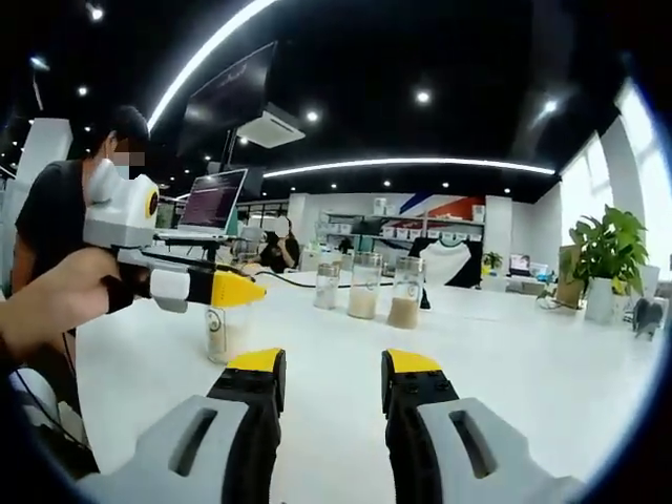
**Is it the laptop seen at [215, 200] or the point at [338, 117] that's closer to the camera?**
The closer one is the laptop seen at [215, 200].

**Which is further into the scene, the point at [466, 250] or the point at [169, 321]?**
I'd go with the point at [466, 250].

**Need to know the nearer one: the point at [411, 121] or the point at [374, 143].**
That would be the point at [411, 121].

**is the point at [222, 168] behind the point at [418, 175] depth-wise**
No

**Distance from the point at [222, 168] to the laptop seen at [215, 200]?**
Roughly 17 centimetres in a straight line.

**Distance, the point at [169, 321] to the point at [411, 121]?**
Best guess: 363 centimetres.

